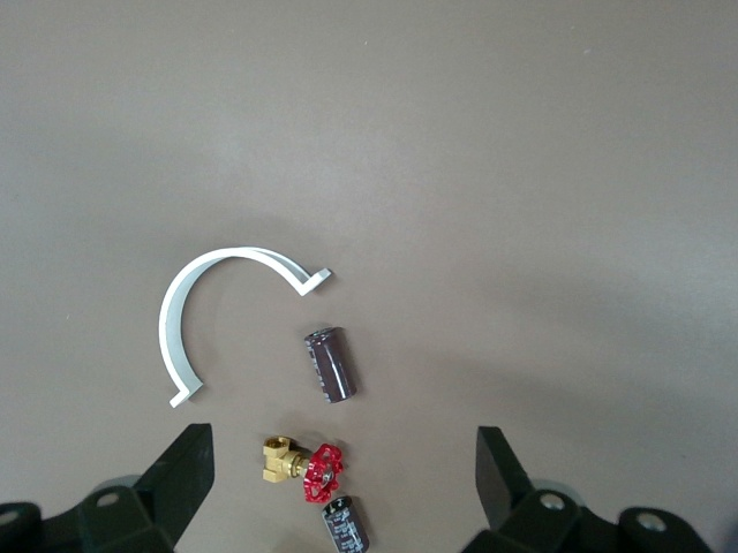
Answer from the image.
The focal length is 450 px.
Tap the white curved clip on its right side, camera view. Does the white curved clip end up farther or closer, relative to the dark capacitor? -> farther
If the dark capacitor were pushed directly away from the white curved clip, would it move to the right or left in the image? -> right
